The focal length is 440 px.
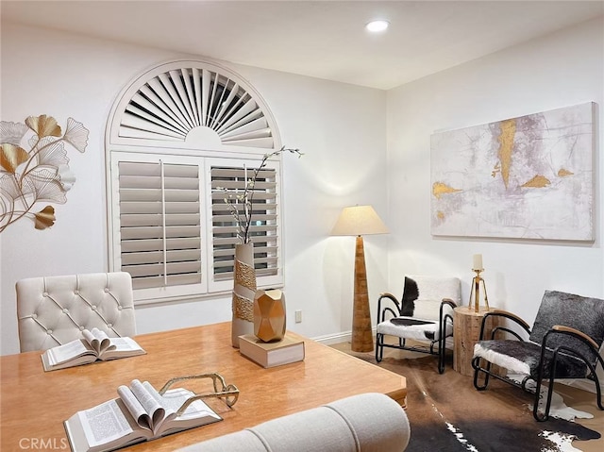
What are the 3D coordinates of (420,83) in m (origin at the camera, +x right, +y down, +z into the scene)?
(1.19, -1.43, 4.42)

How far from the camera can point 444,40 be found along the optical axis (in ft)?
11.2

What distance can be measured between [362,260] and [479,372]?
138cm

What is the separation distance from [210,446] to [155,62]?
348 centimetres

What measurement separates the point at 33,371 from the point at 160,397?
0.72m

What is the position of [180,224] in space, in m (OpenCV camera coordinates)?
(-0.98, -0.02, 3.55)

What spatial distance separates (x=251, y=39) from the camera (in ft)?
11.0

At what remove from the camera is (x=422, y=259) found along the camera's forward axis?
4453mm

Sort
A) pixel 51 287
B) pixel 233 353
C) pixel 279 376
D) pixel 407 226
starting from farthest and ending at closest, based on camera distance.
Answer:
pixel 407 226, pixel 51 287, pixel 233 353, pixel 279 376

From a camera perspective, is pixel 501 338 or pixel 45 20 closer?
pixel 45 20

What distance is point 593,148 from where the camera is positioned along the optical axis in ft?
10.1

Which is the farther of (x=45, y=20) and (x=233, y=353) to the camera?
(x=45, y=20)

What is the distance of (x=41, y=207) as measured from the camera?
10.0ft

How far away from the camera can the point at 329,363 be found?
5.07ft

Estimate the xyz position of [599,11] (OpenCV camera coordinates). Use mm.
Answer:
(2011, -1447, 2979)

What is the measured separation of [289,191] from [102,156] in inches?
64.1

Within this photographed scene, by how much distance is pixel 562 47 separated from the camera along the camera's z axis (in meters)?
3.27

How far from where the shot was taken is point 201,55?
12.0 feet

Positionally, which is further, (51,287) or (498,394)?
(498,394)

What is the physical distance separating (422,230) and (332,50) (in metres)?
1.95

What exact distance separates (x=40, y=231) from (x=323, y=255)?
2.43 metres

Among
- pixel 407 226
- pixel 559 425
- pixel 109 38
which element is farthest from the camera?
pixel 407 226

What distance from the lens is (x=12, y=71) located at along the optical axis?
2.97 m
